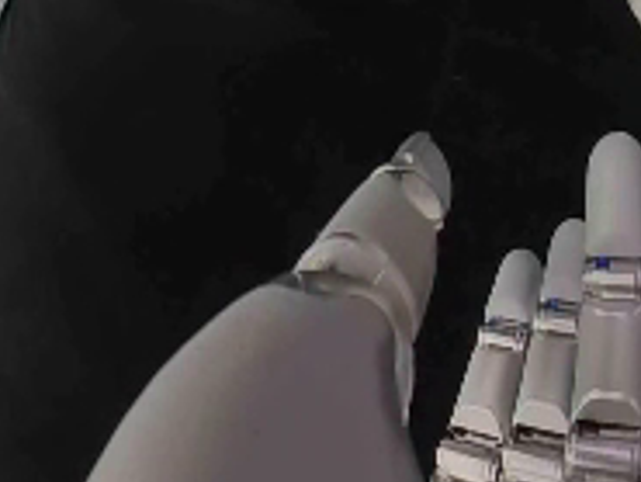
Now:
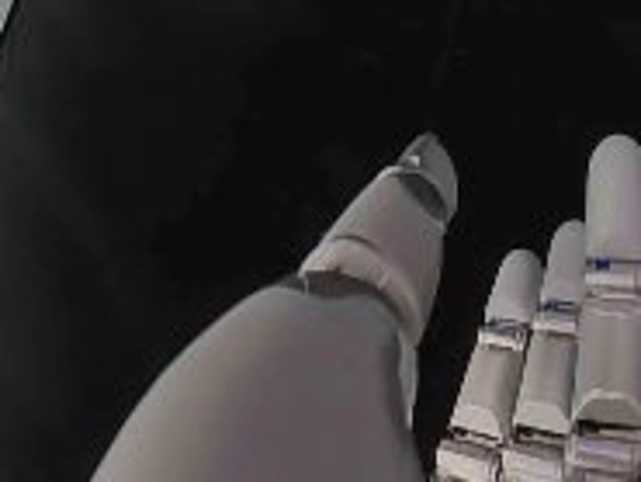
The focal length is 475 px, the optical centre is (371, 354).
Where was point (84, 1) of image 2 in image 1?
out of view
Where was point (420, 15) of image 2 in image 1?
[419, 33]
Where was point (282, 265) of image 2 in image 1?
[277, 264]
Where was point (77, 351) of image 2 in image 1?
[65, 333]
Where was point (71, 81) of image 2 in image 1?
[71, 63]
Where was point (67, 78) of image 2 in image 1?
[68, 59]
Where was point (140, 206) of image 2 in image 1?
[134, 195]
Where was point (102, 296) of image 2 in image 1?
[92, 281]
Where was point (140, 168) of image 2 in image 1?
[136, 157]
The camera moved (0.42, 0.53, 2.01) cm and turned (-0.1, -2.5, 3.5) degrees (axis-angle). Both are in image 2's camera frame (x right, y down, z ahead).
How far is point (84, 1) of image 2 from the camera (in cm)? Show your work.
In image 1: out of view, so can't triangulate
Estimated depth ~ 79.6 cm
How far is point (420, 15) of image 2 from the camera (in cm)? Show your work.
In image 1: (419, 33)
Lens distortion: too large to triangulate
Estimated depth ~ 61.3 cm
